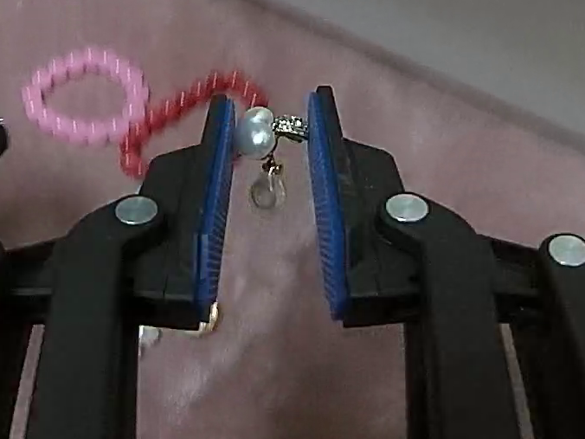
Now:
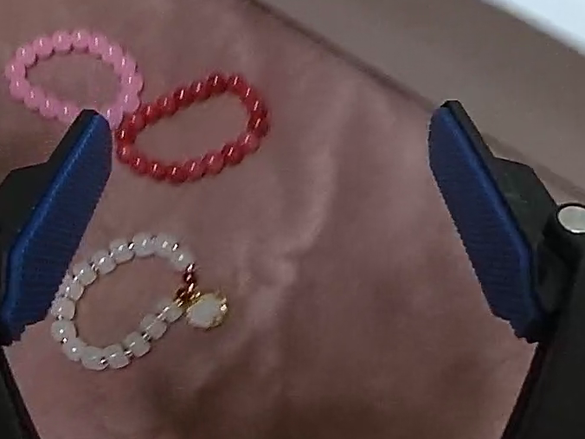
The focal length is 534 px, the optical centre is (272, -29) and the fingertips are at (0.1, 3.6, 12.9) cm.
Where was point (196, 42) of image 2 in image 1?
[198, 47]
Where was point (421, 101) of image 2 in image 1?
[432, 79]
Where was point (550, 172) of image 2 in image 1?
[583, 139]
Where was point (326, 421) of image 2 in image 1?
[319, 433]
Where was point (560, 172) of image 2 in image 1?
out of view
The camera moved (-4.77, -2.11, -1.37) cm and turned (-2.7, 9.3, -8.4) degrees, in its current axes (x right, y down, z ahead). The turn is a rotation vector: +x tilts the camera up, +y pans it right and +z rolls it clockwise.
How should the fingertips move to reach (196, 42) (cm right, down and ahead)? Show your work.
Same point in image 1: (198, 47)
Lens distortion: small
Corrected for the turn = (198, 47) rotated by (2.7, -9.3, 8.4) degrees = (99, 5)
Shift in x = 99 - 196 = -97 px
Pixels from centre = 99 - 272 = -173 px
Depth = (focal length × move right - pixels from centre × move ahead) / shift = (534 × (-4.77) - (-173) × (-1.37)) / (-97) = (-2547.18 - 237.01) / (-97) = -2784.19 / (-97) = 28.7 cm
Right of the camera = (x - centre x) × depth / focal length = (196 - 272) × 28.7 / 534 = -4.1 cm
Down from the camera = (y - centre y) × depth / focal length = (42 - (-29)) × 28.7 / 534 = 3.8 cm
From the fingertips = (right, down, depth) - fingertips = (-4.1, 3.8, 28.7) - (0.1, 3.6, 12.9) = (-4.2, 0.2, 15.8) cm
Would the fingertips close on that exact spot? no
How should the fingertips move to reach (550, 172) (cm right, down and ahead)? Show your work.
Same point in image 1: (583, 139)
Lens distortion: too large to triangulate
Estimated depth ≈ 21.1 cm
Right of the camera ≈ 12.9 cm
Down from the camera ≈ 9.4 cm
From the fingertips = (right, down, depth) - fingertips = (12.9, 9.4, 21.1) - (0.1, 3.6, 12.9) = (12.8, 5.8, 8.2) cm
Would the fingertips close on that exact spot? no
